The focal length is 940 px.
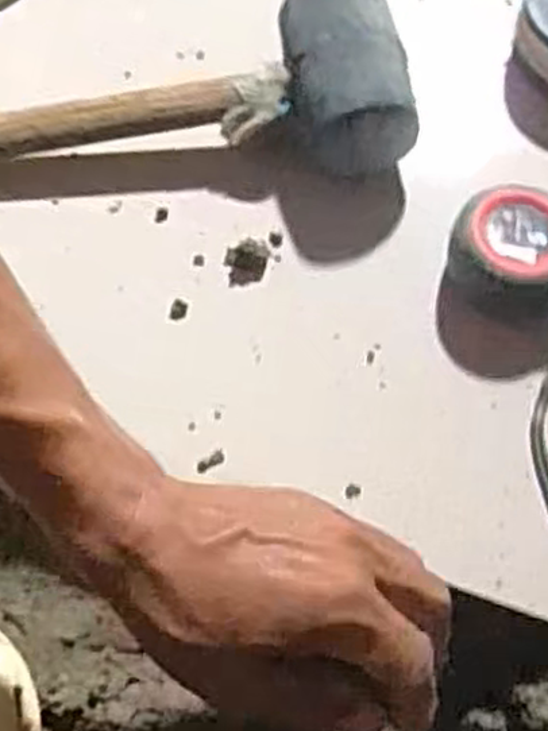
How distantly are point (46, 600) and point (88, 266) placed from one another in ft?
0.551

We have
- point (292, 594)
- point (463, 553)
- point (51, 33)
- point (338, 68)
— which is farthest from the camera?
point (51, 33)

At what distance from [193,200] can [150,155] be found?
3.5 centimetres

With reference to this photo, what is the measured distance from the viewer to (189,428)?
44.7 centimetres

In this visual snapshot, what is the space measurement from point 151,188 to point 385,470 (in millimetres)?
200

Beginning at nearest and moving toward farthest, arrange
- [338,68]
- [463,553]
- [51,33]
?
[463,553]
[338,68]
[51,33]

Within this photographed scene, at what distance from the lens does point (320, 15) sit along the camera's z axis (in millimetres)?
465

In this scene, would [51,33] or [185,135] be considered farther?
[51,33]

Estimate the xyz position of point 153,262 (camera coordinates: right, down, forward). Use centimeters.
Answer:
(-6.1, -5.3, 48.7)

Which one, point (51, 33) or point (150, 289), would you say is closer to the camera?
point (150, 289)

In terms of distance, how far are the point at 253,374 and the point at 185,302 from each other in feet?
0.166

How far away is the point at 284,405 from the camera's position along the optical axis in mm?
450

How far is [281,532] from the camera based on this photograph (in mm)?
349

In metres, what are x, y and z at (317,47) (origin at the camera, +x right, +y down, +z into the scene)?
(0.022, -0.155, 0.464)

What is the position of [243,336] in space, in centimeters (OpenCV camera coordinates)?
(-1.5, -1.4, 46.7)

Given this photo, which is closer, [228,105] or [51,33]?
[228,105]

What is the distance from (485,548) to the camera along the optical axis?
41.5cm

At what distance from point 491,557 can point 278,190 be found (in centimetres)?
21.8

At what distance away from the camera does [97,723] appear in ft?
1.414

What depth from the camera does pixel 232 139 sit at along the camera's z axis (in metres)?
0.496

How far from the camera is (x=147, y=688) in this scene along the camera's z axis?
440 millimetres

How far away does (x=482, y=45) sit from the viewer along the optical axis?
0.547 metres

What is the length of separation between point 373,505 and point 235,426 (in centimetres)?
7.5
